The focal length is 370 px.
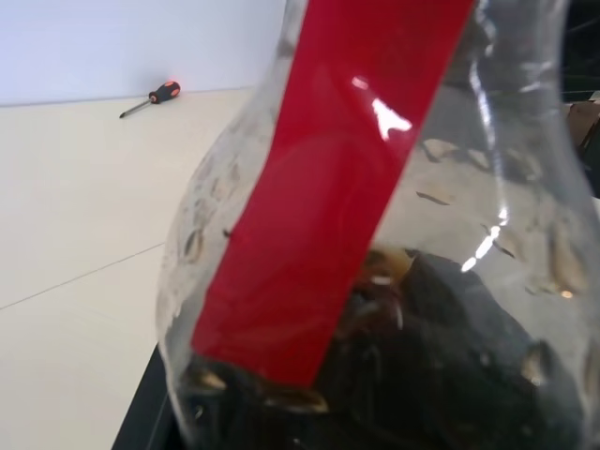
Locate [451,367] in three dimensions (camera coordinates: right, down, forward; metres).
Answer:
(0.032, 0.030, 0.077)

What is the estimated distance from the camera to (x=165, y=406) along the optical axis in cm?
6.5

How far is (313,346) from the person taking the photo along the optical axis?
3.13 inches

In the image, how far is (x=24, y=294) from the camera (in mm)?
257

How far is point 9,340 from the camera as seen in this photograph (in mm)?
225

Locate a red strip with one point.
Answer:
(320,215)

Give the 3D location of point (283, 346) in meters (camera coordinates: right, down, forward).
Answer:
(-0.004, 0.027, 0.083)

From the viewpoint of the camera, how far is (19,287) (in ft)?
0.859

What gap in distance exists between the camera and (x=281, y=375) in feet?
0.229

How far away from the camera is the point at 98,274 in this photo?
0.285 metres

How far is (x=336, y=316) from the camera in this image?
0.302 ft

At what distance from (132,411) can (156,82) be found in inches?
29.85

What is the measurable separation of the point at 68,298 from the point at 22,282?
41mm
